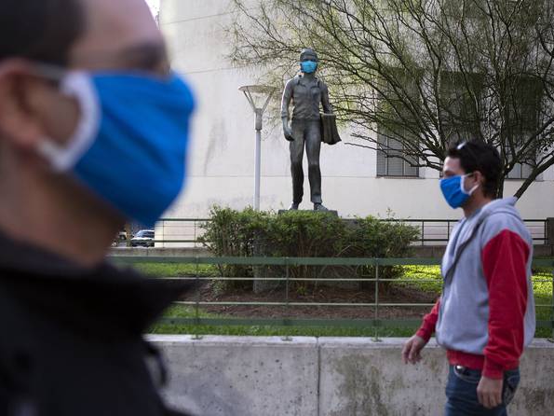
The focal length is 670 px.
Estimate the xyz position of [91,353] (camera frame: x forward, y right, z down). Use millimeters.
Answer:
(1061, -291, 228)

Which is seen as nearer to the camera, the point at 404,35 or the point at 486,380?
the point at 486,380

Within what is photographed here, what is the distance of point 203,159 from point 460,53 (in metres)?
13.2

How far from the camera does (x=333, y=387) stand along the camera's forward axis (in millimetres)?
6009

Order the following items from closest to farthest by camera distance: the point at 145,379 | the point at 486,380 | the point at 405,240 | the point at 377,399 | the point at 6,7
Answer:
1. the point at 6,7
2. the point at 145,379
3. the point at 486,380
4. the point at 377,399
5. the point at 405,240

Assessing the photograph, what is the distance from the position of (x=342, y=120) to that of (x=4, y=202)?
47.1 feet

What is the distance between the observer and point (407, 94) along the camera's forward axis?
1410 cm

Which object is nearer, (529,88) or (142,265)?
(142,265)

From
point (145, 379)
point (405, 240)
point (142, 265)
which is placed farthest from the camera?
point (405, 240)

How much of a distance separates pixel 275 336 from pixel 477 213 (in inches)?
124

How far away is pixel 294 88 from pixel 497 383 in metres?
7.62

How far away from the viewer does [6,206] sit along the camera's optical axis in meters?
1.05

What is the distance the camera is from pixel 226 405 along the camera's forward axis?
19.6 ft

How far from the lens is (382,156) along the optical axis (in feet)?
79.8

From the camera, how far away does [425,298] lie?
9.25 meters

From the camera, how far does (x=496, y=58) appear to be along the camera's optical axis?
1347cm

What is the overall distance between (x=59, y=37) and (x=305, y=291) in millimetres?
7962

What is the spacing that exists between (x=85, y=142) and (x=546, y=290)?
10.8 m

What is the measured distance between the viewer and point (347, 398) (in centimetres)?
600

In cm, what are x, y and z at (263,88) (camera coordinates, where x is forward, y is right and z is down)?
(1578, -33, -280)

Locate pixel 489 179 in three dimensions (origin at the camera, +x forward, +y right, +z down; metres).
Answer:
(3.77, 1.19, -0.16)

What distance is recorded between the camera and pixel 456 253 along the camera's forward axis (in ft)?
11.8
